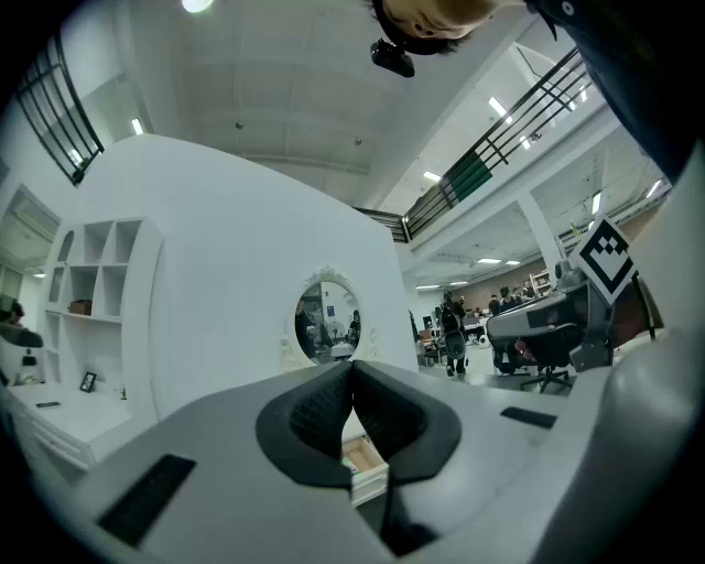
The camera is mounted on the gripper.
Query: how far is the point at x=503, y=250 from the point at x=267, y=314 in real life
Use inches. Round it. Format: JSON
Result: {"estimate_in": 190}
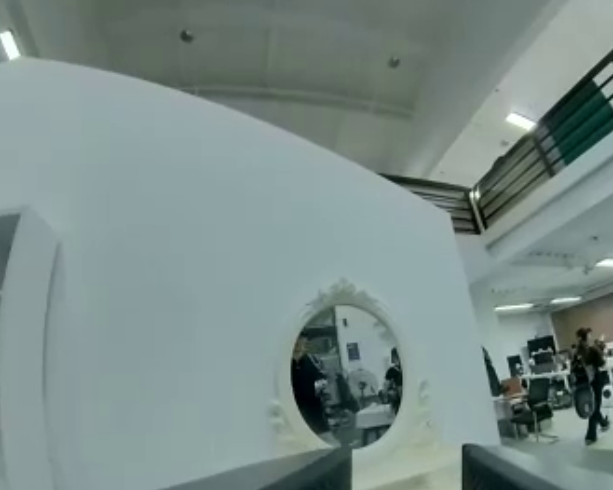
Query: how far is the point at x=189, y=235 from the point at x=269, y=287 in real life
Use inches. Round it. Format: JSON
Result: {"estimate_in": 16}
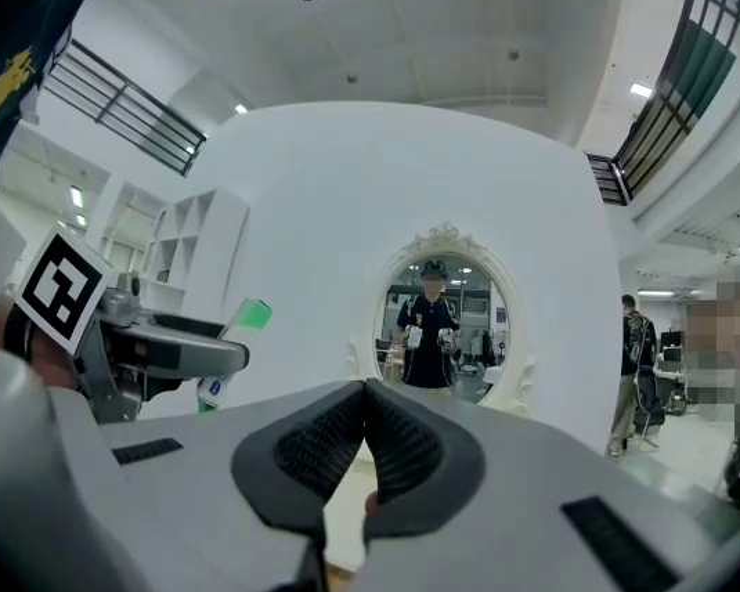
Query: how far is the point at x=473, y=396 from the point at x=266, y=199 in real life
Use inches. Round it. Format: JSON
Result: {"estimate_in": 59}
